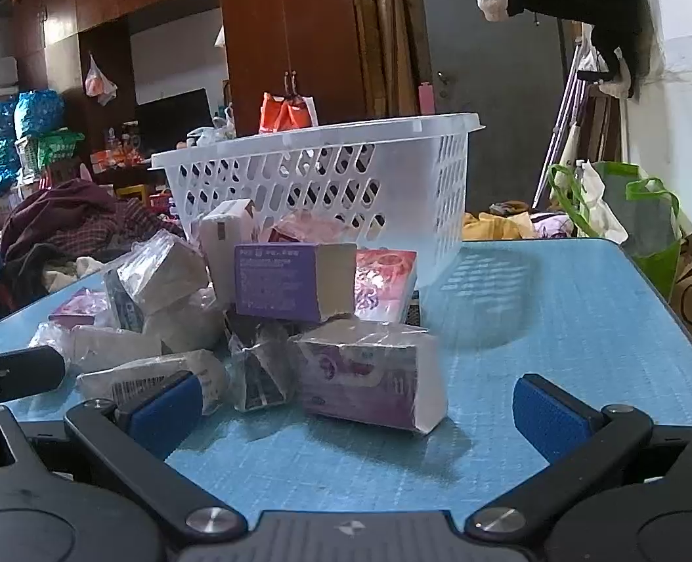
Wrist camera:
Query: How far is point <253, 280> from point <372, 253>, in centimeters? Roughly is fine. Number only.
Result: 9
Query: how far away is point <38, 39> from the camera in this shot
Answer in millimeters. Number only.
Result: 2776
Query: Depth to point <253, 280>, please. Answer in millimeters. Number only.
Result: 251
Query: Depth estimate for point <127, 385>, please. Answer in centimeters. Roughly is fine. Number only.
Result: 22
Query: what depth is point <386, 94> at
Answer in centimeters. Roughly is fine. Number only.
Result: 263
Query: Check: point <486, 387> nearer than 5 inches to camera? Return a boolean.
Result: false
